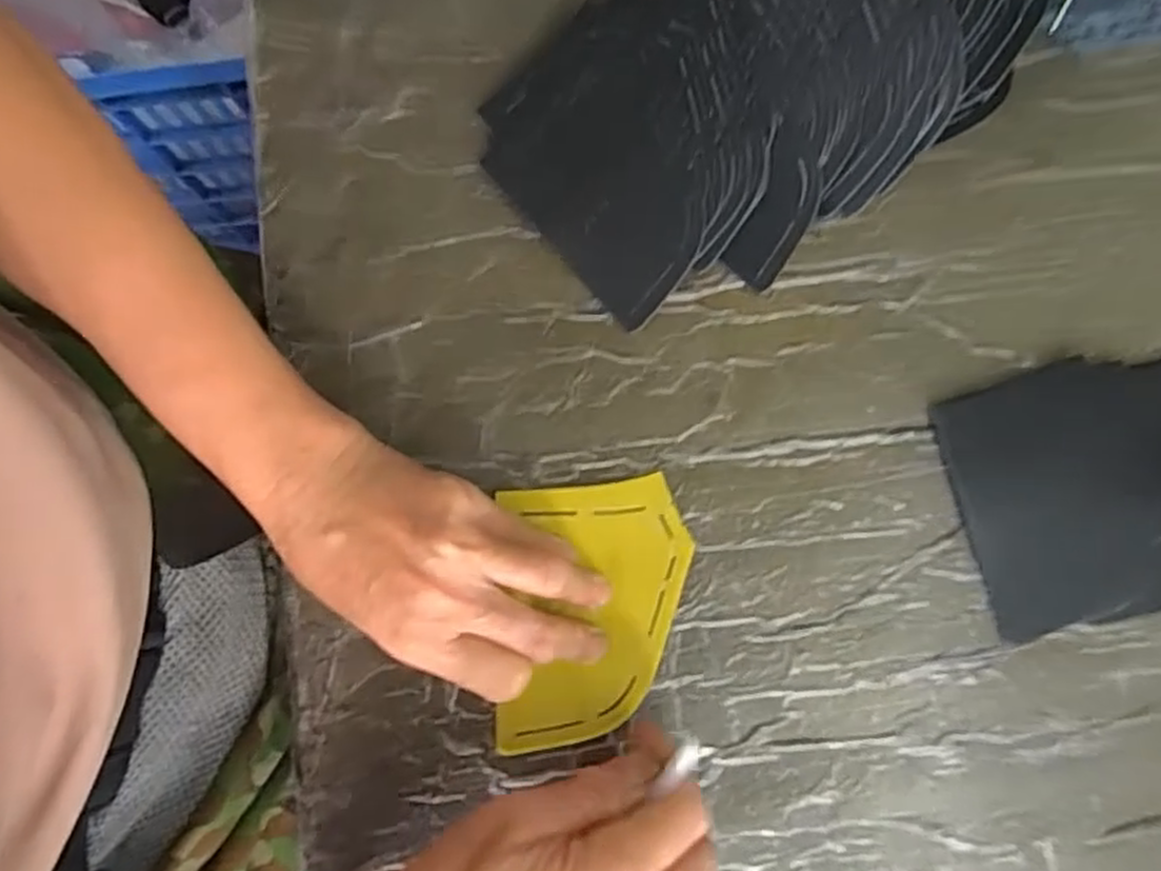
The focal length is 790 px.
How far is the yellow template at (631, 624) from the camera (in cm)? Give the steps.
Endpoints: (596, 483), (596, 740)
Physical size ≈ 11.2 cm
Size in pixels = 740 - 483 = 257 px
Distance from the camera = focal length × physical size / size in pixels = 790 × 11.2 / 257 = 34.4 cm
